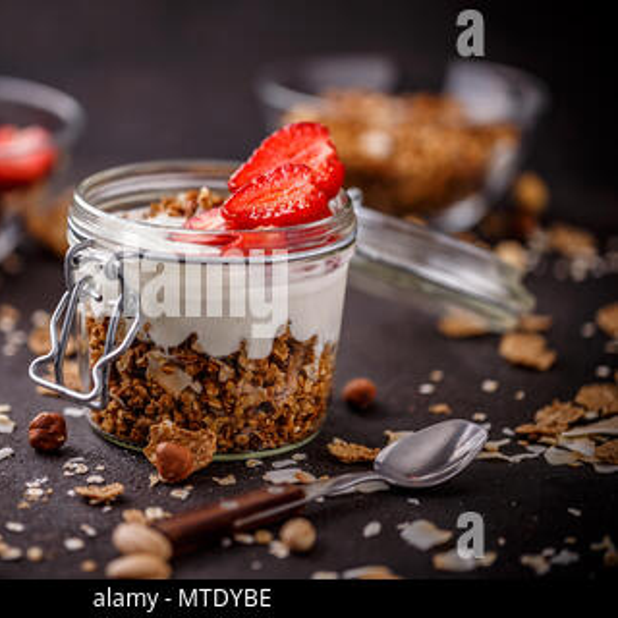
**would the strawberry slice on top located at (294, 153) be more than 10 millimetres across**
yes

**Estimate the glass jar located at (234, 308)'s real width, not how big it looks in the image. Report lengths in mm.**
90 millimetres

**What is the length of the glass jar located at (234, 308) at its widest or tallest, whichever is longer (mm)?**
145 millimetres

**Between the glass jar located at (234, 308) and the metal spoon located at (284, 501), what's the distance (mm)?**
60 millimetres

